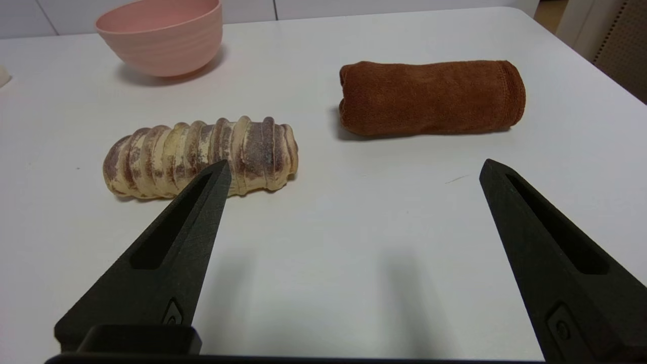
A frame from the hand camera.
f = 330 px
Question: Length of the towel, in centimeters?
Answer: roughly 15.2 cm

Question: I'm wondering whether the towel is less wide than 4 cm. Return a boolean.
Answer: false

